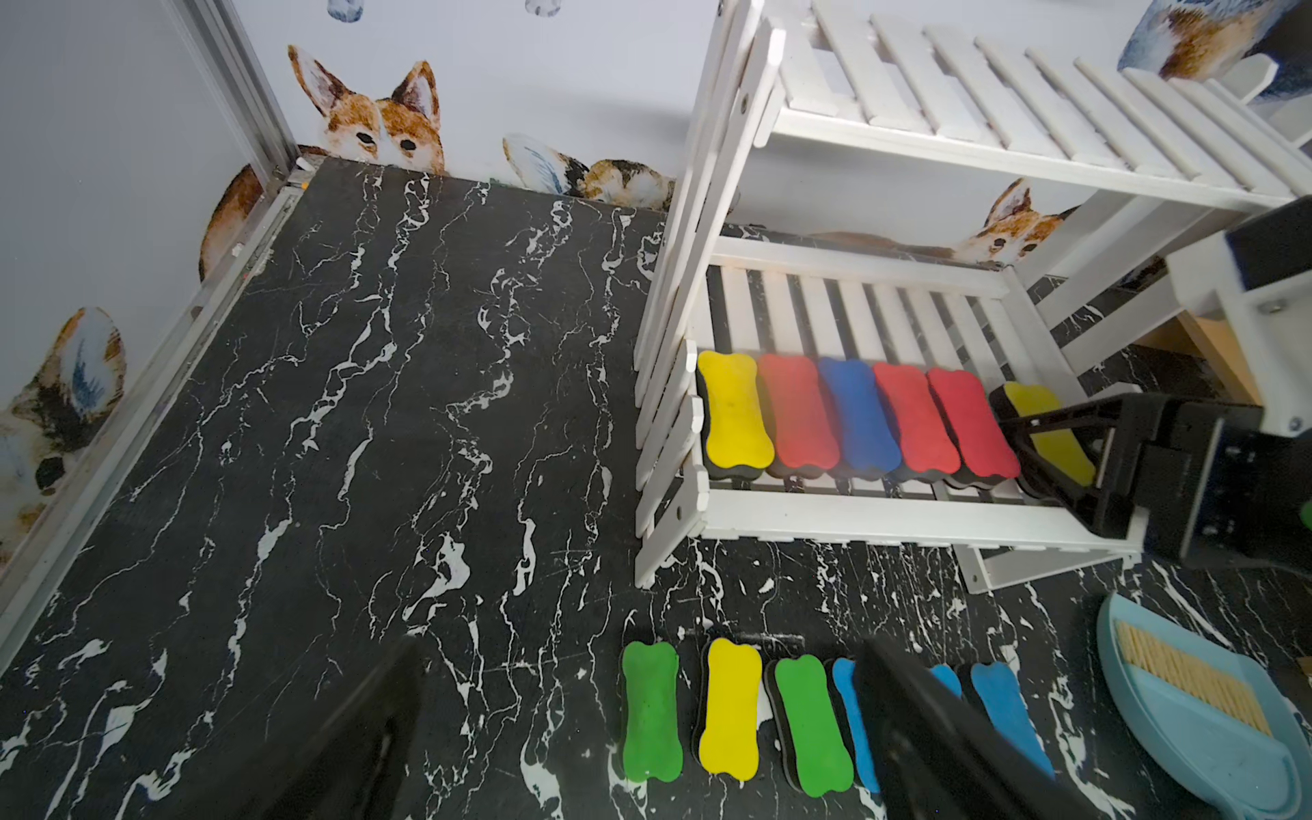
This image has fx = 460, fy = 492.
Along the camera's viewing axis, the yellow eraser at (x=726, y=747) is 0.29 m out.
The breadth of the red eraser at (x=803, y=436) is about 0.03 m.
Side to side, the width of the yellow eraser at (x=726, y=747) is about 0.03 m.
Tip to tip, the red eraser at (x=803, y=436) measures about 0.07 m.
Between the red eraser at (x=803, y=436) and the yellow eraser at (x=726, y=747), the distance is 0.19 m.
